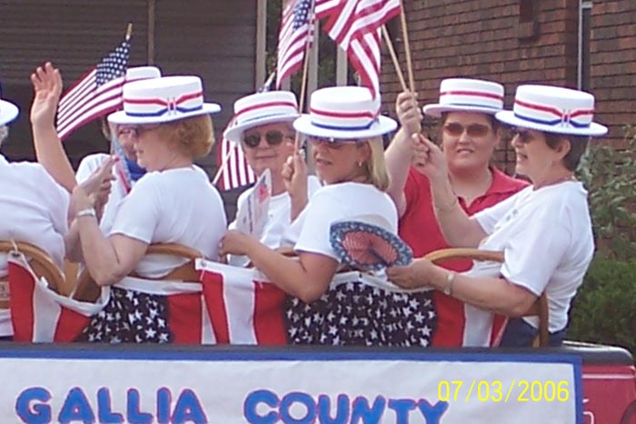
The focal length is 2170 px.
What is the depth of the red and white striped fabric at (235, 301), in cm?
650.1
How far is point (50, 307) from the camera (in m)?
6.387
